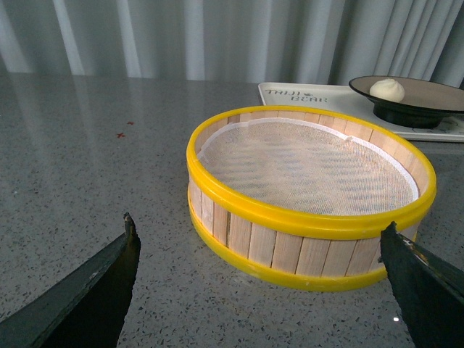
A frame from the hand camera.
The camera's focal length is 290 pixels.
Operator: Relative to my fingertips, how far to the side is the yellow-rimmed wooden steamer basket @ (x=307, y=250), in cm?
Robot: right 4.1
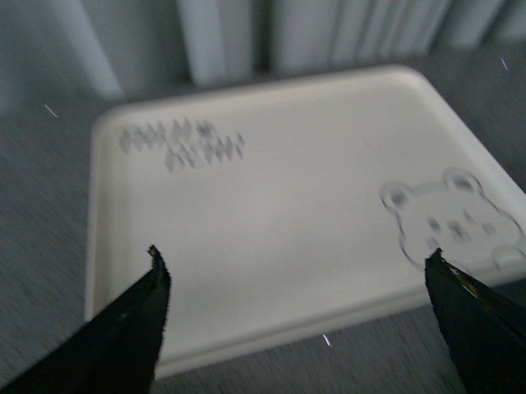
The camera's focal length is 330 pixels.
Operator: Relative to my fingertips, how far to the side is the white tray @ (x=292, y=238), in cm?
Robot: right 1.8
